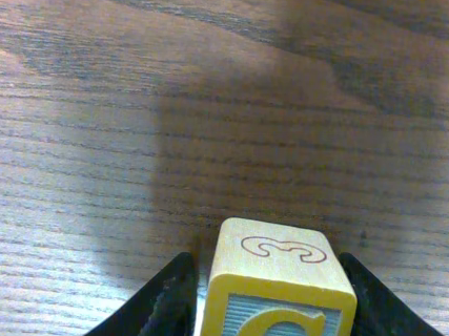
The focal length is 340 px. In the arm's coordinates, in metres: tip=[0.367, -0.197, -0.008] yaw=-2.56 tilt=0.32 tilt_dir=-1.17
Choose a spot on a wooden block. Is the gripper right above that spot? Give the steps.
Wooden block: pixel (281, 293)
Going straight down, the gripper lands at: (257, 273)
Offset right in the picture ≈ 0.003 m
Offset up in the picture ≈ 0.010 m, ignoring height (the point only appears below the landing spot because of the viewpoint)
Picture right, in the arm's axes = (cos(yaw), sin(yaw)) = (cos(-2.56), sin(-2.56)) = (-0.836, -0.549)
Picture up, in the arm's axes = (-sin(yaw), cos(yaw)) = (0.549, -0.836)
Move = offset right · picture right + offset up · picture up = 0.003 · (-0.836, -0.549) + 0.010 · (0.549, -0.836) = (0.003, -0.010) m
New position = tip + move = (0.367, -0.197) + (0.003, -0.010) = (0.370, -0.207) m
Length of the move = √(0.003² + (-0.010)²) = 0.010 m
Lined up (within 0.02 m)? 0.010 < 0.02, so yes
